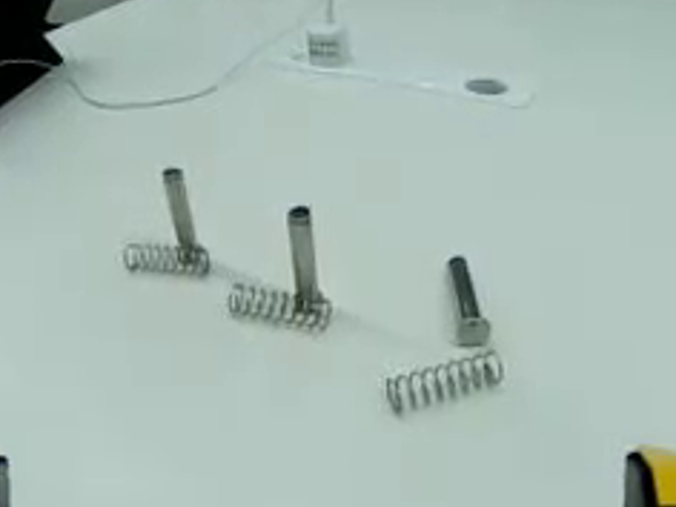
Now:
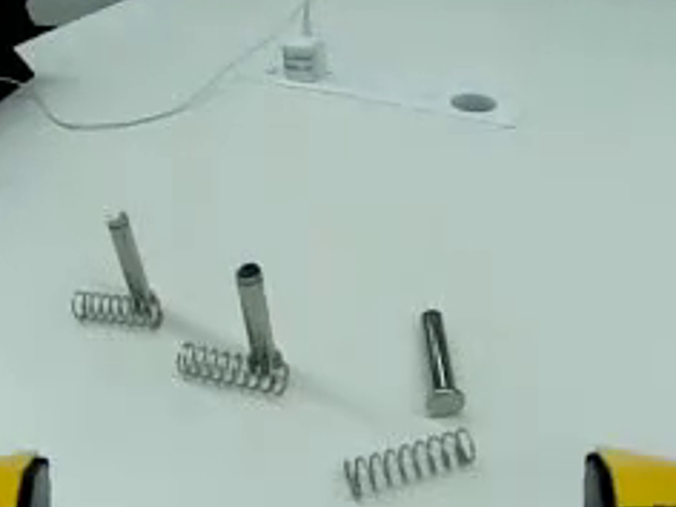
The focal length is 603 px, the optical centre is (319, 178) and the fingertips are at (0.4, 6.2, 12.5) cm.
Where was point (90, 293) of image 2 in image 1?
[140, 245]
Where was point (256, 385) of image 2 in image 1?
[302, 320]
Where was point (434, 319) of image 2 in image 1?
[460, 265]
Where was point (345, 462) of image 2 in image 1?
[386, 380]
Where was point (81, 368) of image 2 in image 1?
[131, 313]
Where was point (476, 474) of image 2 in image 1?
[506, 391]
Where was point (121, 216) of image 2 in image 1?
[174, 168]
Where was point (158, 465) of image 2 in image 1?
[211, 392]
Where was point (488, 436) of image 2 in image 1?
[515, 360]
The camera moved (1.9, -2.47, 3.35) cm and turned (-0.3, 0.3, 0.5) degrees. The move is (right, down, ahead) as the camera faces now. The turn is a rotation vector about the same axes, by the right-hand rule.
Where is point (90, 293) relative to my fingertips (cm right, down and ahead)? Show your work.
In image 1: (140, 245)
Lens distortion: too large to triangulate
Estimated depth ≈ 31.8 cm
Right of the camera ≈ -12.9 cm
Down from the camera ≈ 6.5 cm
Offset = (right, down, depth) - fingertips = (-12.9, 6.5, 31.8) - (0.4, 6.2, 12.5) = (-13.3, 0.3, 19.3) cm
Would closing now pinch that exact spot? no
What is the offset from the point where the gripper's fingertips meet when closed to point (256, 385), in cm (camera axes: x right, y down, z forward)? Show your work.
In image 1: (302, 320)
Lens distortion: too large to triangulate
Estimated depth ≈ 26.6 cm
Right of the camera ≈ -2.9 cm
Down from the camera ≈ 9.6 cm
Offset = (right, down, depth) - fingertips = (-2.9, 9.6, 26.6) - (0.4, 6.2, 12.5) = (-3.3, 3.4, 14.1) cm
Would closing now pinch that exact spot? no
